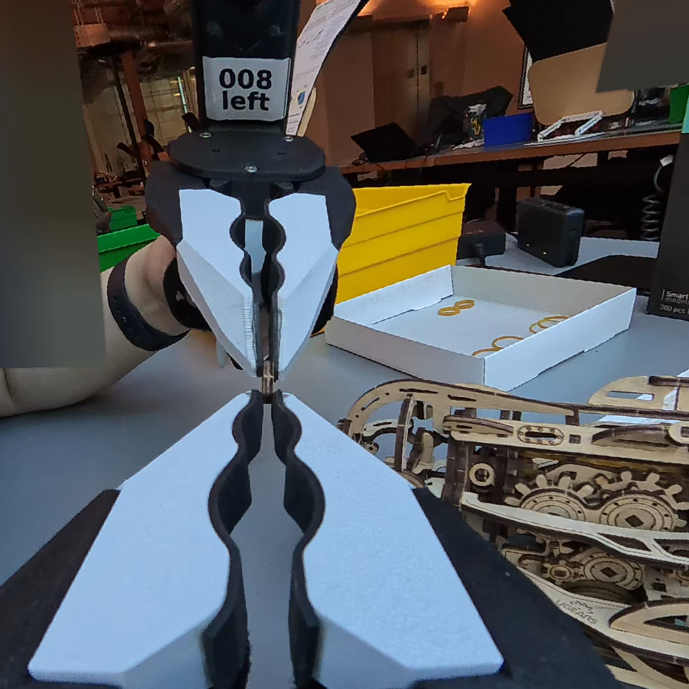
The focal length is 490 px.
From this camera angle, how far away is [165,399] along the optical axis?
1.320ft

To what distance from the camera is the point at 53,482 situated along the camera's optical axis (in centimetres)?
29.9

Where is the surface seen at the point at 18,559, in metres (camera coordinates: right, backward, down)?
(-0.181, -0.231, 0.118)

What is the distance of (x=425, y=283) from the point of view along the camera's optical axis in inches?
21.50

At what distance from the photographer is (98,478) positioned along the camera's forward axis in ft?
0.987

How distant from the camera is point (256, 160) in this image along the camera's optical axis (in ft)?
0.786

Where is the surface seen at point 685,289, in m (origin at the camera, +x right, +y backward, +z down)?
(0.257, -0.435, -0.034)

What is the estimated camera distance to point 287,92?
10.07 inches

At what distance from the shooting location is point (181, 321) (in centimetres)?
28.0

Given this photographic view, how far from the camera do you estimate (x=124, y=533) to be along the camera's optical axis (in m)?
0.076

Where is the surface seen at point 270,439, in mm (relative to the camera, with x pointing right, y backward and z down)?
(-52, -324, 67)

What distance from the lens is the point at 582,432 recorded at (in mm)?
169
